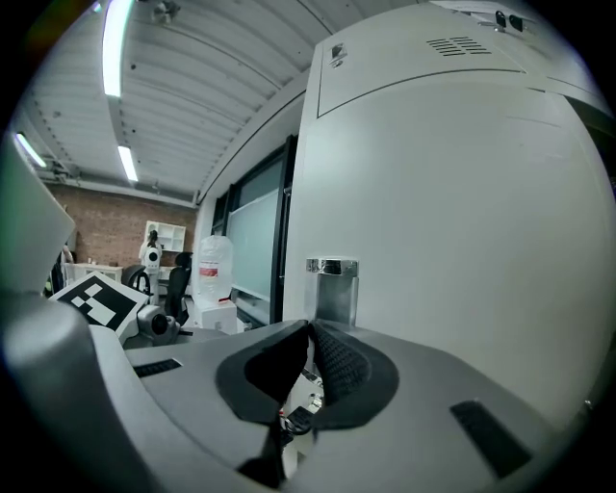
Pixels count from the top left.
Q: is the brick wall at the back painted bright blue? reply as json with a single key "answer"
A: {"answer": "no"}
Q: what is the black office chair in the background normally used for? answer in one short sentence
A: it's normally used for sitting on, usually at a desk.
Q: What is the direct line distance between the point at <332, 284> and the point at <183, 213>?
A: I'd say 192.5 inches.
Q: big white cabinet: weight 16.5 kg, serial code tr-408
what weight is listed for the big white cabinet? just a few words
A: 16.5 kg
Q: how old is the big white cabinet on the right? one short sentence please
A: i can't tell how old the cabinet is from a photo.
Q: How much distance separates the camera from the point at <332, 284>?
A: It's roughly 4.8 inches from the lens.
Q: Quick one: depth of the point at <183, 213>?
A: Roughly 130.1 inches.
